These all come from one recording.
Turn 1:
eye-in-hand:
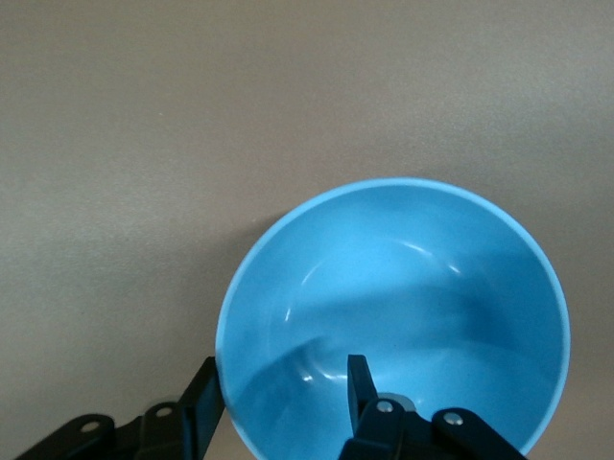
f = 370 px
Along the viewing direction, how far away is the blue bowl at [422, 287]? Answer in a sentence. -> Its depth is about 17.4 cm.
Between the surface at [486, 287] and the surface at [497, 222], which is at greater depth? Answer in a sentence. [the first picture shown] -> The surface at [486, 287] is further.
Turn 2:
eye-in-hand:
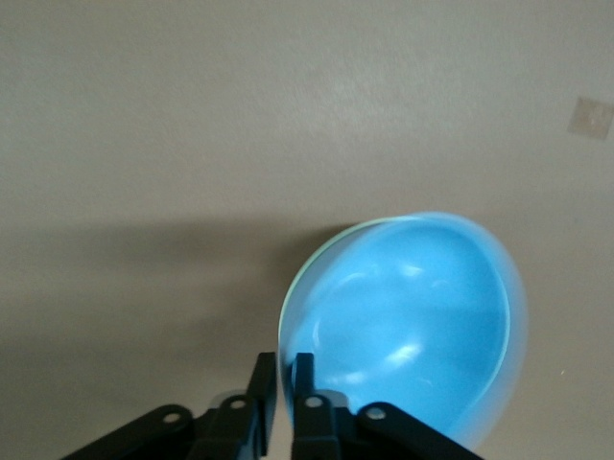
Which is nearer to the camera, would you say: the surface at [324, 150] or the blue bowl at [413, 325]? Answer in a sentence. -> The nearer one is the blue bowl at [413, 325].
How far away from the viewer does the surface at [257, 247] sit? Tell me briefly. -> 25.4 cm.
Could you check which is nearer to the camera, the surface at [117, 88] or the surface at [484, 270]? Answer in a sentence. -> The surface at [484, 270] is in front.
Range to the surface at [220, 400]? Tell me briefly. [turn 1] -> About 15.1 cm from the camera.
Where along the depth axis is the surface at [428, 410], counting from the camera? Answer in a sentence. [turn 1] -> Its depth is about 17.1 cm.
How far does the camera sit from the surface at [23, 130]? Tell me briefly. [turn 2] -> About 22.9 cm.
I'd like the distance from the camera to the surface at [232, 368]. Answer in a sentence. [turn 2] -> I'd say 27.0 cm.
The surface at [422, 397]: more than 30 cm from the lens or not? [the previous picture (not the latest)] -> No.
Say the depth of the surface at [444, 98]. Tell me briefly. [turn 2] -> Approximately 24.3 cm.
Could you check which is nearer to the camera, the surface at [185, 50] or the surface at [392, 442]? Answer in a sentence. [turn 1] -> The surface at [392, 442] is closer to the camera.
